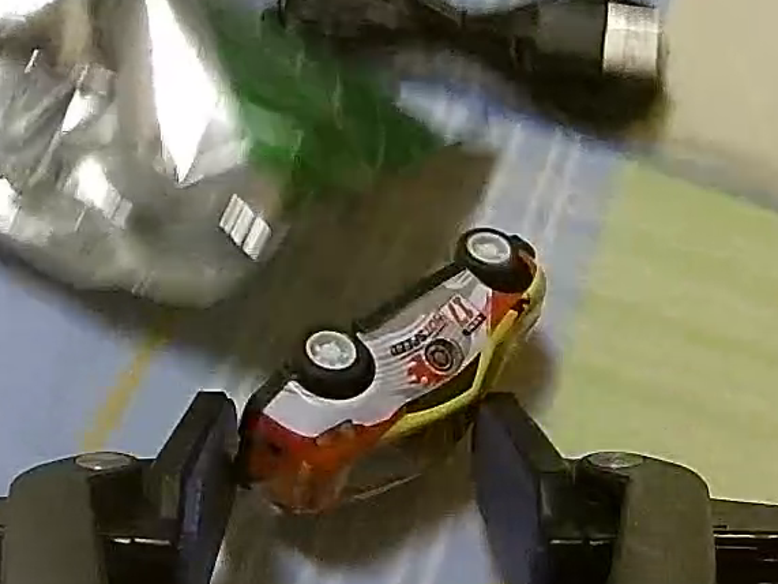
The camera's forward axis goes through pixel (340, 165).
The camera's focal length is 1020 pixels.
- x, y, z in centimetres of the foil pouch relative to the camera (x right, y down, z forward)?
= (-6.1, -1.6, 19.3)
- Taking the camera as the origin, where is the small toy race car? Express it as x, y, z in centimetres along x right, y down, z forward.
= (0.3, 3.0, 13.2)
